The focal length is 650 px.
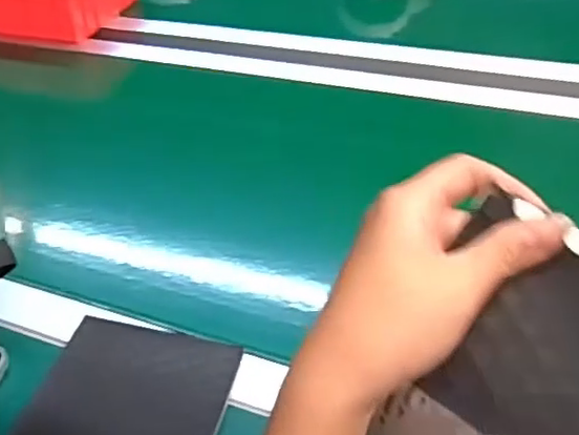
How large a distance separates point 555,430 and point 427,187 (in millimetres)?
97

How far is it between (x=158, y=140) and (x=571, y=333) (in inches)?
32.00

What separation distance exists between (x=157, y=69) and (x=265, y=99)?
0.559 feet

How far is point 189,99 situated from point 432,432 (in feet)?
2.513

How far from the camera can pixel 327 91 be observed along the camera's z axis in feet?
2.996

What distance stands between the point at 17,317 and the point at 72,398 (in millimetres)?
269

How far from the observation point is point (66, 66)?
0.935m

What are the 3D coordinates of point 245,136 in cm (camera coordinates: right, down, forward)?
(-7.1, -12.8, 97.5)

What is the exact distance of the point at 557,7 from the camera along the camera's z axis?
4.591 feet

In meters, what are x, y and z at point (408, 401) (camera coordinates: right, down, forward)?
(0.048, 0.075, 0.285)

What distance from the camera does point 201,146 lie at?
99.5cm

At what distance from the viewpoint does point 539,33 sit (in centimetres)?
144.4

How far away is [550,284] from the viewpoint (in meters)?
0.264

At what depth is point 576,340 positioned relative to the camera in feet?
0.843

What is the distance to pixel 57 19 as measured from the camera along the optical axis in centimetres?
88.5

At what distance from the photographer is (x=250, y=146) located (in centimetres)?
98.2

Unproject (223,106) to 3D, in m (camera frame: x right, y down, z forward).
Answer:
(-0.103, -0.171, 0.963)

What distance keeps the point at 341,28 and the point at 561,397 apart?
2.928 feet
